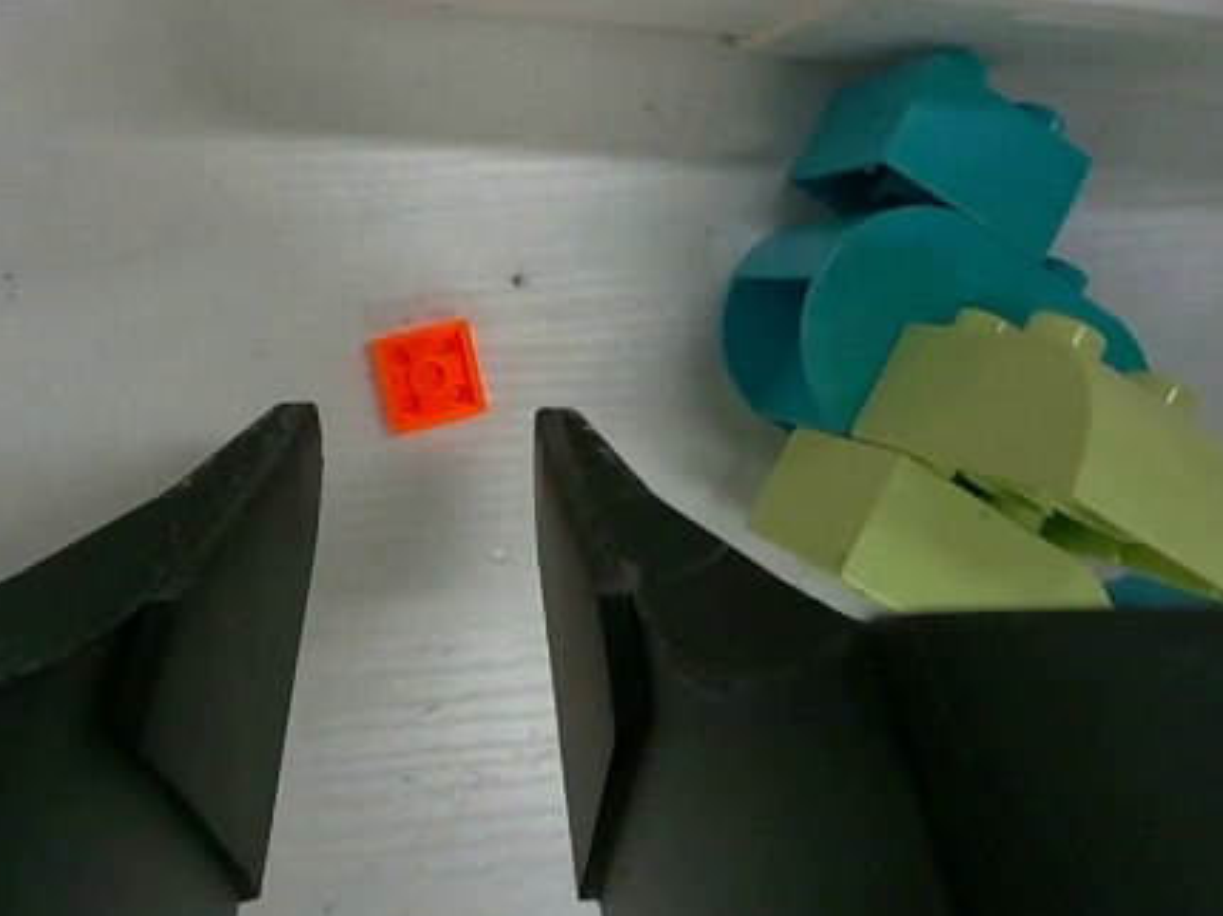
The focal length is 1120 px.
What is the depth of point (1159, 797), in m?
0.03
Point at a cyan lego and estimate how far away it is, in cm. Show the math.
Pixel: (922, 135)
Opposite edges: (824, 116), (1088, 173)
Apparent span = sqrt((1088 - 824)^2 + (173 - 116)^2) = 270 px
Actual span ≈ 4.2 cm
Distance = focal length * actual span / apparent span = 1120 * 4.2 / 270 = 17.4 cm
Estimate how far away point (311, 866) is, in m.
0.18
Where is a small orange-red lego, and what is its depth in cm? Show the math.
Pixel: (430, 379)
Opposite edges: (378, 388), (478, 365)
Apparent span = sqrt((478 - 378)^2 + (388 - 365)^2) = 103 px
Actual span ≈ 1.7 cm
Distance = focal length * actual span / apparent span = 1120 * 1.7 / 103 = 18.5 cm
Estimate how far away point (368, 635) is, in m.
0.18
